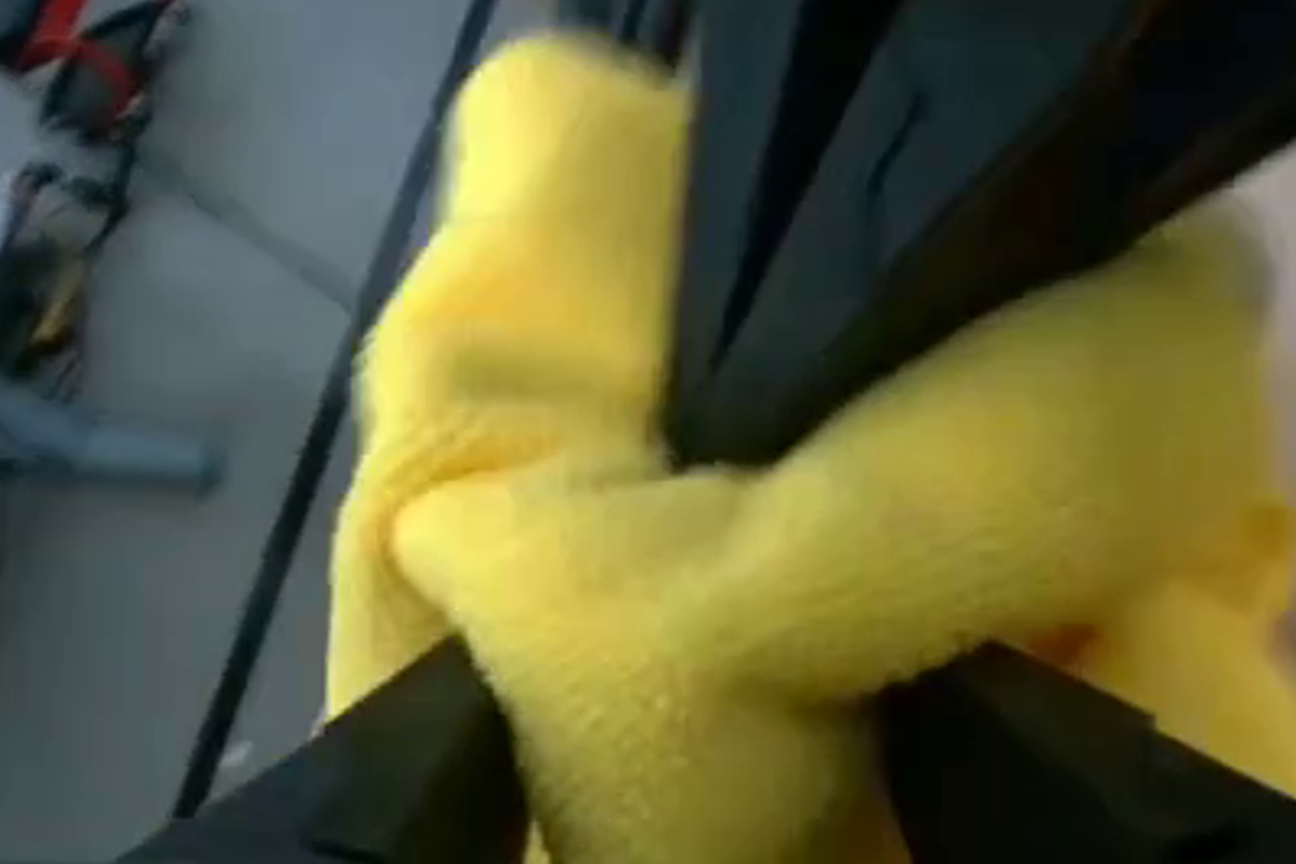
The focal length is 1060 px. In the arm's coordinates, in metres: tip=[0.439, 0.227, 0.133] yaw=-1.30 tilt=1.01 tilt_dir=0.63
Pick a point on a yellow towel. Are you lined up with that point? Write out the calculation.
Yellow towel: at (1024, 501)
Going straight down, the gripper lands at: (716, 661)
Error right in the image ≈ 0.034 m
Error up in the image ≈ 0.003 m
Image right, in the arm's axes = (cos(yaw), sin(yaw)) = (cos(-1.30), sin(-1.30)) = (0.267, -0.964)
Image up, in the arm's axes = (-sin(yaw), cos(yaw)) = (0.964, 0.267)
Move = error right × image right + error up × image up = 0.034 × (0.267, -0.964) + 0.003 × (0.964, 0.267) = (0.012, -0.032) m
Target = tip + move = (0.439, 0.227) + (0.012, -0.032) = (0.451, 0.195) m
Distance to move = √(0.012² + (-0.032)²) = 0.034 m
Lined up (within 0.02 m)? 0.034 ≥ 0.02, so no
